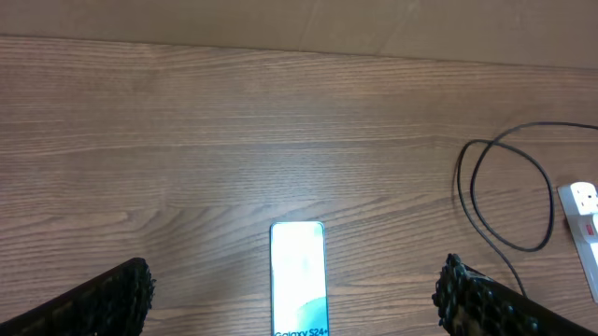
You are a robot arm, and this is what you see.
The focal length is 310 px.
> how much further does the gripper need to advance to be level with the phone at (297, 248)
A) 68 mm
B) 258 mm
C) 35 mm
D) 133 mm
B
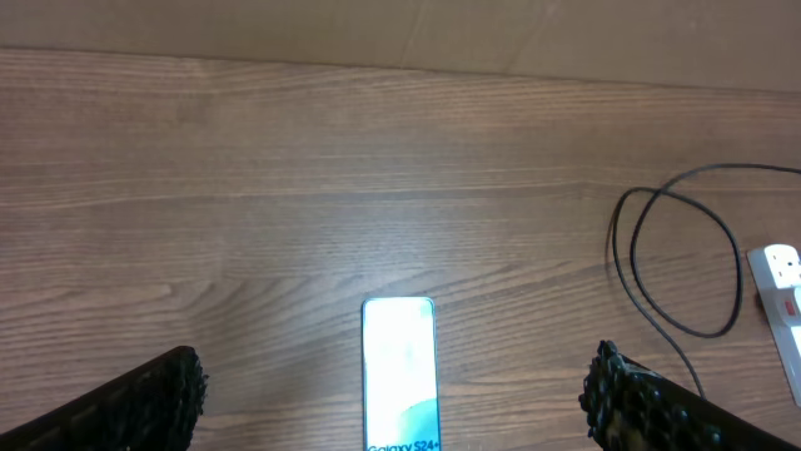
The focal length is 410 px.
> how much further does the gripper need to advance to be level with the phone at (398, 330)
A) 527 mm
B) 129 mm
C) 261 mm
C
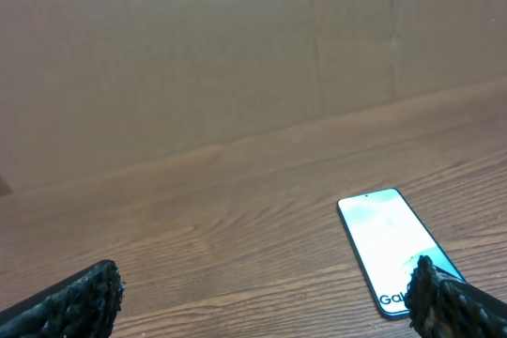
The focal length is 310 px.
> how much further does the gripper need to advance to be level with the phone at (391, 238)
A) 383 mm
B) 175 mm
B
